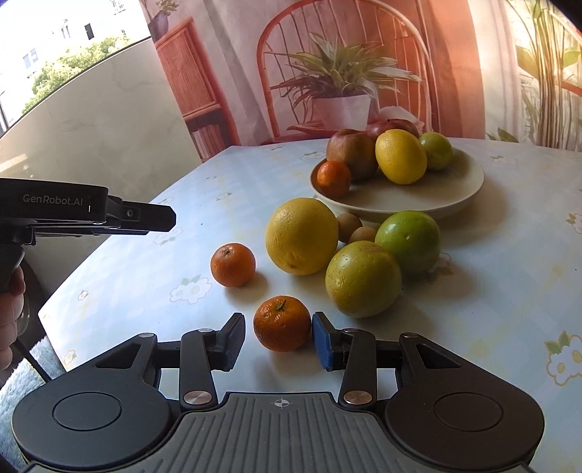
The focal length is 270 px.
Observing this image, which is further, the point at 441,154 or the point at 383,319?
the point at 441,154

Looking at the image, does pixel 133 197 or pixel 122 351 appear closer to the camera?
pixel 122 351

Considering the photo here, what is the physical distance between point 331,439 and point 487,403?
40 millimetres

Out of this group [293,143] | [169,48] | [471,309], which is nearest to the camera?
[471,309]

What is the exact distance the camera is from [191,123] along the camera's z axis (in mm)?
766

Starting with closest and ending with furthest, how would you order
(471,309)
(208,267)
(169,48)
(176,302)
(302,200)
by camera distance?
(471,309), (302,200), (176,302), (208,267), (169,48)

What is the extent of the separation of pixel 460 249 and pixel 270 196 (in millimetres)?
238

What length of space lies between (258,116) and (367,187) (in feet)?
1.647

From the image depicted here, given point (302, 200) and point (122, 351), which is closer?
point (122, 351)

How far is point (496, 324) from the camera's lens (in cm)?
12.5

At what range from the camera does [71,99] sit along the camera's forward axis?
668mm

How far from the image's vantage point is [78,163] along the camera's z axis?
31.30 inches

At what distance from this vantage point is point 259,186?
38.5cm

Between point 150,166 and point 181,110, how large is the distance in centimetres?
31.3

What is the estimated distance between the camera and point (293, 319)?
5.26 inches

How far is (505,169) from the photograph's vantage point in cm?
24.8

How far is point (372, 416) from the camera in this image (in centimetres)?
4.9

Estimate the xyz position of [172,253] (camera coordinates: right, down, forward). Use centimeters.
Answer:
(-12.5, 0.0, 30.4)

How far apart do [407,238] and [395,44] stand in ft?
1.599

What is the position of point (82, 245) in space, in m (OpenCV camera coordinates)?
(-0.838, -0.037, 0.937)

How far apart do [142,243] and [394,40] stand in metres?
0.588

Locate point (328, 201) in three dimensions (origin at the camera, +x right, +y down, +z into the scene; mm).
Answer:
(45, -48, 246)

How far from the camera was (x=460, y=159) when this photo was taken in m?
0.253
